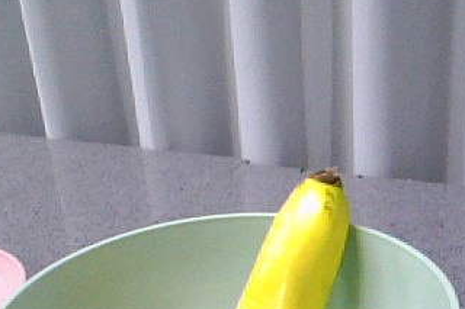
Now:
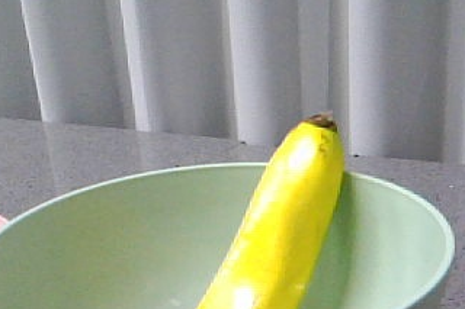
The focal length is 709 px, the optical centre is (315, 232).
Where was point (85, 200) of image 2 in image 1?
[93, 256]
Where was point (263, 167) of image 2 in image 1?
[270, 219]
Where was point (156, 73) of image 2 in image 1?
[159, 91]
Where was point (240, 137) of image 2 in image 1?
[244, 155]
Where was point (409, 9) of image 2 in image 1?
[412, 31]
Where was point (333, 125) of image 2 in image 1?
[338, 180]
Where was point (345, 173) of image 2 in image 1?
[350, 226]
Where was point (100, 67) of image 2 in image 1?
[104, 84]
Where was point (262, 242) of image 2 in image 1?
[269, 301]
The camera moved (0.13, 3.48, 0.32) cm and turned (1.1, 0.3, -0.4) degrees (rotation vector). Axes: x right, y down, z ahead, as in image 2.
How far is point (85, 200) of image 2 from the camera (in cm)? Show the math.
In image 1: (93, 256)
Lens distortion: small
Corrected for the turn = (93, 256) rotated by (-1.1, -0.3, 0.4) degrees = (89, 268)
Shift in y = 268 - 200 = 68 px
Pixels from centre = 268 - 232 = 36 px
Depth = (focal length · move down - pixels from centre · move ahead) / shift = (709 · 3.48 - 36 · 0.32) / 68 = (2467.32 - 11.52) / 68 = 2455.8 / 68 = 36.1 cm
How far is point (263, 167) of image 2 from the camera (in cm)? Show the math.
In image 1: (270, 219)
Lens distortion: small
Corrected for the turn = (270, 219) rotated by (-1.1, -0.3, 0.4) degrees = (266, 232)
Shift in y = 232 - 167 = 65 px
Pixels from centre = 232 - 232 = 0 px
Depth = (focal length · move down - pixels from centre · move ahead) / shift = (709 · 3.48 - 0 · 0.32) / 65 = (2467.32 - 0) / 65 = 2467.32 / 65 = 38.0 cm
